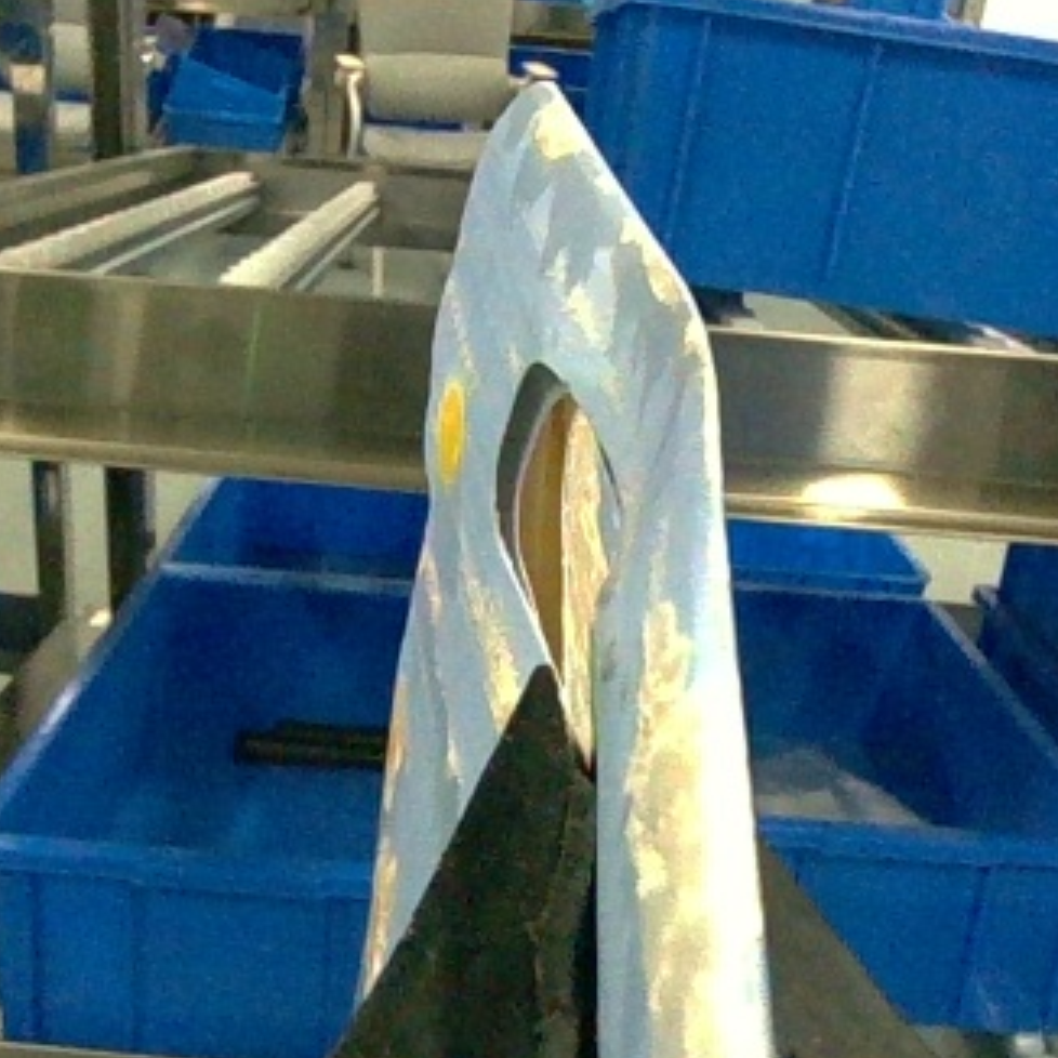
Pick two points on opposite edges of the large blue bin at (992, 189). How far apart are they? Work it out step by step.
True size ≈ 16.5 cm
Endpoints: (971, 320), (1016, 41)
Apparent size = √((1016 − 971)² + (320 − 41)²) = 283 px
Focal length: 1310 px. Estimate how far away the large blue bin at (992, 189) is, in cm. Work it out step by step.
Distance = focal length × true size / apparent size = 1310 × 16.5 / 283 = 76.4 cm
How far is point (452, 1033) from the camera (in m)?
0.064
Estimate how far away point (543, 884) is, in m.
0.072
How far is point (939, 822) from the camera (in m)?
1.184
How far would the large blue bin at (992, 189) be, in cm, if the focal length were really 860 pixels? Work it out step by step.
Distance = focal length × true size / apparent size = 860 × 16.5 / 283 = 50.1 cm
